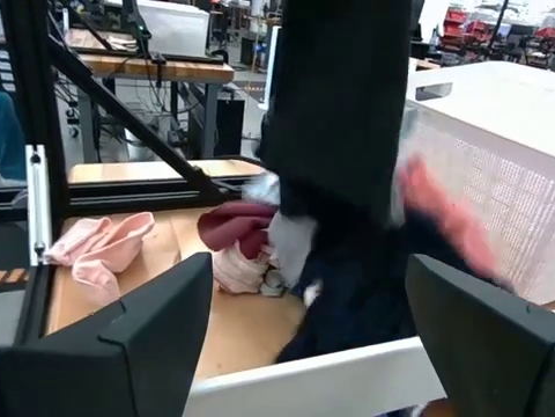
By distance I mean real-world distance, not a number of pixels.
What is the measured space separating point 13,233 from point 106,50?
146.8 cm

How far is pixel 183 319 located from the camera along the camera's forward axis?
79 mm

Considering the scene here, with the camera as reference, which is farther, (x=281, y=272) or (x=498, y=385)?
(x=281, y=272)

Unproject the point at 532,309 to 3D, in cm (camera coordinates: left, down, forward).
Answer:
(-4.9, 1.9, 7.1)

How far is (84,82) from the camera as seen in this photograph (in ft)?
1.508

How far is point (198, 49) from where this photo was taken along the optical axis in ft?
6.120

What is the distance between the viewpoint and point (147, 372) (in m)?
0.063

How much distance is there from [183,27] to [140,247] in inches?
64.75

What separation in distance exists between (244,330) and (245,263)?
0.071 metres

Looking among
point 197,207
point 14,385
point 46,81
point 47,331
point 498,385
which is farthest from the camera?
point 197,207

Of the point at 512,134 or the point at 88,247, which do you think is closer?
the point at 88,247

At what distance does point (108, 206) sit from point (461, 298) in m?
0.552

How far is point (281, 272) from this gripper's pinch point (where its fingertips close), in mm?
308

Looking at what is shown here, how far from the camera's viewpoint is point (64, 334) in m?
0.061

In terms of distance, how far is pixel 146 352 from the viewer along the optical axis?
6.2cm

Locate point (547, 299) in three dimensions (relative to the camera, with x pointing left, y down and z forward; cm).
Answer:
(-34.1, 11.5, 47.1)

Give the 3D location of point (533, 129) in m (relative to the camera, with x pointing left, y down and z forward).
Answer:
(-0.442, -0.137, 0.645)

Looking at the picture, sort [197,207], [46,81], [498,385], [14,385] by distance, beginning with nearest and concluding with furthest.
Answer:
[14,385], [498,385], [46,81], [197,207]

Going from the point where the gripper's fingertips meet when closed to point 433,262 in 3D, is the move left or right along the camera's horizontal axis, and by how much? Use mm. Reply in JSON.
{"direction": "right", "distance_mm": 30}

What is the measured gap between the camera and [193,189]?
61.7 centimetres

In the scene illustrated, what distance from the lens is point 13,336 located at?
350 millimetres

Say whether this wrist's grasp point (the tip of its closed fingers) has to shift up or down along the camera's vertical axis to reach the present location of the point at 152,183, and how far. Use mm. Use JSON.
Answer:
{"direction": "up", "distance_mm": 59}

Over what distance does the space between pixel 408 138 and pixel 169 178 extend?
0.384 meters

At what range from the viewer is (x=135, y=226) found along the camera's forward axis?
0.471m

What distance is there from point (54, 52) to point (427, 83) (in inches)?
22.44

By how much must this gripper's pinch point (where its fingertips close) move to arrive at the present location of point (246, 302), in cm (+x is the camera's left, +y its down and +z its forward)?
(4.5, 8.7, 31.6)

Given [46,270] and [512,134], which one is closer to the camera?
[46,270]
